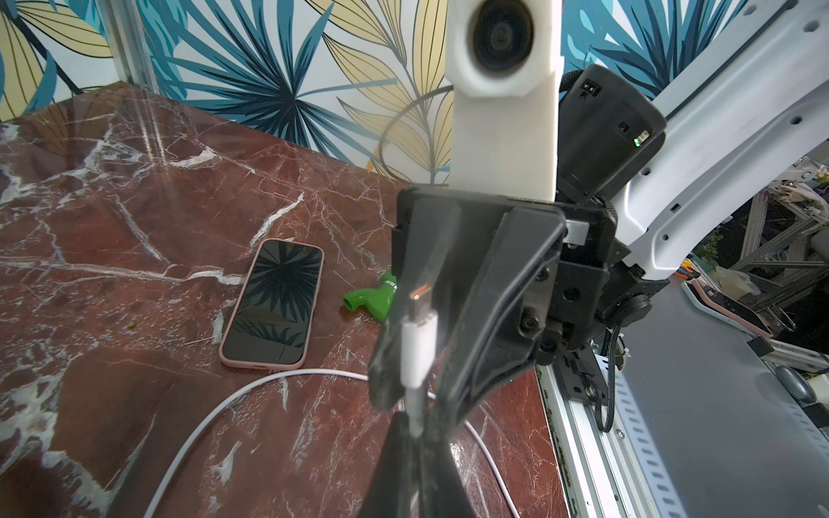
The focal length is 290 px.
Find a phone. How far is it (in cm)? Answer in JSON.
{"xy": [274, 308], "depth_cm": 30.1}
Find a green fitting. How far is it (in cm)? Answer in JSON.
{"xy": [371, 299], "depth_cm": 33.7}
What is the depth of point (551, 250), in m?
0.10
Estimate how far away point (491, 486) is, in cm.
26.6
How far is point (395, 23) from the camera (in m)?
0.46
